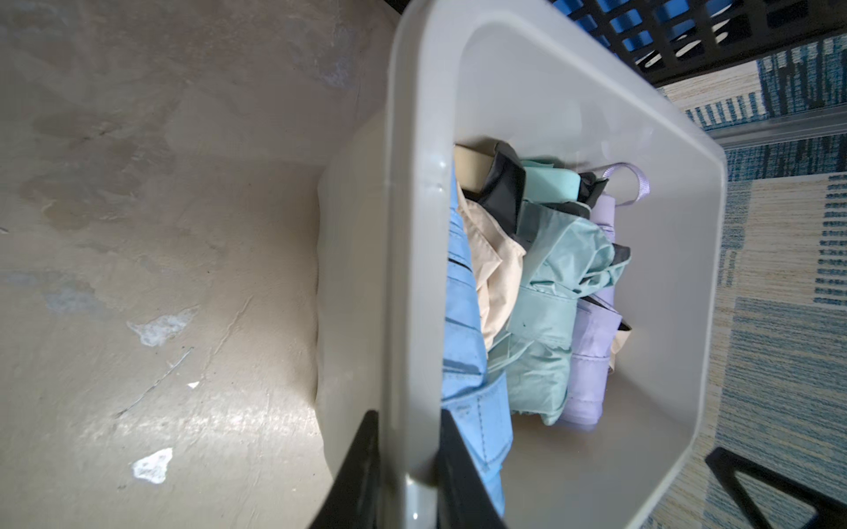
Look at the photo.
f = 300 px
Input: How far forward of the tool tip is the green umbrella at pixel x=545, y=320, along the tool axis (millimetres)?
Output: 92 mm.
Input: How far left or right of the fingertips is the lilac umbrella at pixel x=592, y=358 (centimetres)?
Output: 13.9 cm right.
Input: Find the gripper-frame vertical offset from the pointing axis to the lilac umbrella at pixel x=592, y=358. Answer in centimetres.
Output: 7.8 cm down.
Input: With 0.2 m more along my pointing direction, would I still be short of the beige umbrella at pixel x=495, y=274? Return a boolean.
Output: False
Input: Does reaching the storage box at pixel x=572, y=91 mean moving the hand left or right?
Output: Right.
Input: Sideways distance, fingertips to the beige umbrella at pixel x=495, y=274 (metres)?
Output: 0.051 m right.
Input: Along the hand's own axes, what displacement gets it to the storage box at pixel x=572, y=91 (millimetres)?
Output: 71 mm right; 90 mm up; 84 mm forward.
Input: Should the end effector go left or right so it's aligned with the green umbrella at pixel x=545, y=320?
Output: Right.
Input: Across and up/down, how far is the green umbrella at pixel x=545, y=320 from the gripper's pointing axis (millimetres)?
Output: 89 mm right; 34 mm down.
